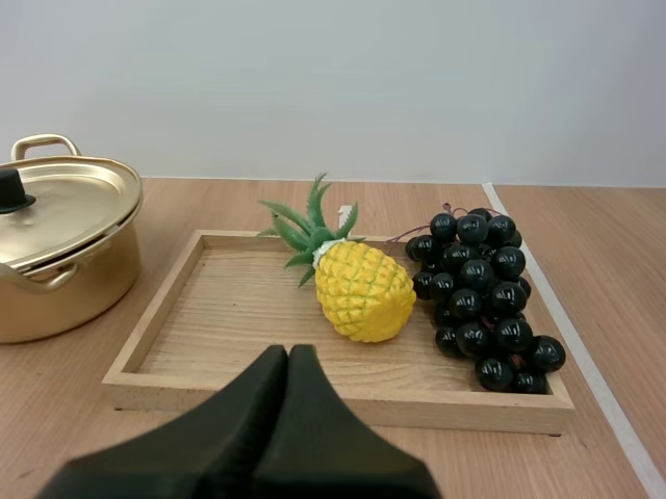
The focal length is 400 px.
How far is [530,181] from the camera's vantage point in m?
0.469

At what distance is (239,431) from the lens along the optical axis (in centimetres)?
6.4

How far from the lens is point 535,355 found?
0.733ft

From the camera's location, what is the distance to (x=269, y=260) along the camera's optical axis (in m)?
0.343

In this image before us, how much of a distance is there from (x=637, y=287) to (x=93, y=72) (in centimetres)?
55.5

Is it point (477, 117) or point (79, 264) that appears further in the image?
point (477, 117)

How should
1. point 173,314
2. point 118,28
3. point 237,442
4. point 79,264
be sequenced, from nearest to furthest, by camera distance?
point 237,442
point 79,264
point 173,314
point 118,28

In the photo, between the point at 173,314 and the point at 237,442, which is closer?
the point at 237,442

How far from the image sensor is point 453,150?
45.1 cm

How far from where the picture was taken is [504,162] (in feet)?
1.501

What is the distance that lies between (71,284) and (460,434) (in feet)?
0.856

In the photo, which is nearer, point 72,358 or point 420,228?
point 72,358

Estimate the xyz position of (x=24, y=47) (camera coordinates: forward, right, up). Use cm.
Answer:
(40.8, -31.9, 21.0)

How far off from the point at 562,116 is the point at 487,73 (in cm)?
9.7

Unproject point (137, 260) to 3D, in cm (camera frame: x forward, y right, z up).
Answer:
(33.0, -16.4, -0.6)

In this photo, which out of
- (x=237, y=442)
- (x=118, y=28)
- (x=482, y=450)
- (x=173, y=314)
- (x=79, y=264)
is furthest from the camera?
(x=118, y=28)

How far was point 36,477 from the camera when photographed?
8.20 inches

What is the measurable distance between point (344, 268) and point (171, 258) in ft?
0.625

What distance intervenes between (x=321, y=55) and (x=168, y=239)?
235 mm

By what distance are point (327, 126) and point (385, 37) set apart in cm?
10.5

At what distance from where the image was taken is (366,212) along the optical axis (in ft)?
1.389

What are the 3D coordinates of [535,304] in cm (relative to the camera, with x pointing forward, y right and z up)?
(31.1, 15.3, -3.9)

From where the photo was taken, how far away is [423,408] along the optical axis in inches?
8.65
